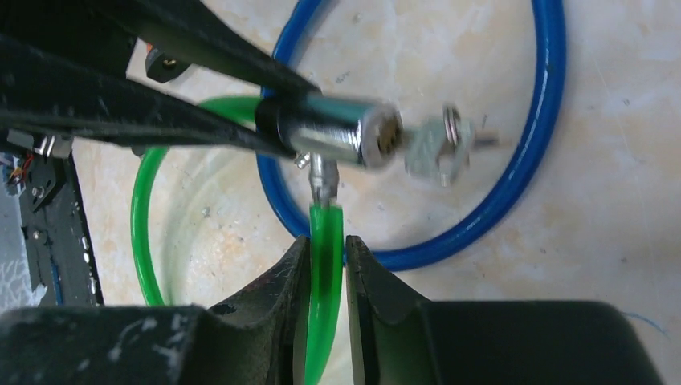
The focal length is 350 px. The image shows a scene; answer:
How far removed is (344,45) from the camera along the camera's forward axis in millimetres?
219

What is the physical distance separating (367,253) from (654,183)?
0.397 ft

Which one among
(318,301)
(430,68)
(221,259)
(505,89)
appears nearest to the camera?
(318,301)

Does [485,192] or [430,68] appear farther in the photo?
[430,68]

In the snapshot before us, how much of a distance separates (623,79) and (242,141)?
0.523 ft

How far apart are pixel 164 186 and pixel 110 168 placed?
0.095m

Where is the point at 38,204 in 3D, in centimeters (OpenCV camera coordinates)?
(-34.9, 1.1, 39.7)

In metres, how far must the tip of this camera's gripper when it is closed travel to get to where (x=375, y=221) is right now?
0.053

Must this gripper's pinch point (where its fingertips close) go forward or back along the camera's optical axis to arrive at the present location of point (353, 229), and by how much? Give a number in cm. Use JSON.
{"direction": "forward", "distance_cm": 5.4}

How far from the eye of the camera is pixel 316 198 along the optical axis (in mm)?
128

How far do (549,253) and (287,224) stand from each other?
141 mm

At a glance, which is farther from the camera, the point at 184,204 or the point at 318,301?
the point at 184,204

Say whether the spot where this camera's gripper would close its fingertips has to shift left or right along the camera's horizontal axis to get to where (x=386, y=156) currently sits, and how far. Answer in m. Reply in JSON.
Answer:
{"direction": "right", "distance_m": 0.018}

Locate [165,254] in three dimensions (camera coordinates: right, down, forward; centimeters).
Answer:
(-14.7, 5.0, 29.0)

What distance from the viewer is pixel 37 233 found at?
0.393m

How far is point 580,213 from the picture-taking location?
0.489 feet

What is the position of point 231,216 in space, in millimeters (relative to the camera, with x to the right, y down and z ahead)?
(-80, 16, 254)

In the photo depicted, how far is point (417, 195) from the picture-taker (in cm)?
18.6

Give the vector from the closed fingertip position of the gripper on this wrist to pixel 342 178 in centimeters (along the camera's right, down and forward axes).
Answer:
(0.5, -3.0, 6.1)

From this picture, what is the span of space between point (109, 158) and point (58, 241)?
12.3 centimetres

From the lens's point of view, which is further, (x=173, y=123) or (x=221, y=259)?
(x=221, y=259)

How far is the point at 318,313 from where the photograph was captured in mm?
137

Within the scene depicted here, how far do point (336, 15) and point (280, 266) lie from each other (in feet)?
0.600

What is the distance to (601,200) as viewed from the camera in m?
0.146

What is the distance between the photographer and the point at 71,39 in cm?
11.3

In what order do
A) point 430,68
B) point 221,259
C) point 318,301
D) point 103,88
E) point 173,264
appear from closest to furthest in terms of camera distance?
point 103,88
point 318,301
point 430,68
point 221,259
point 173,264

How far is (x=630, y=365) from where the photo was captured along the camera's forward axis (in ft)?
0.102
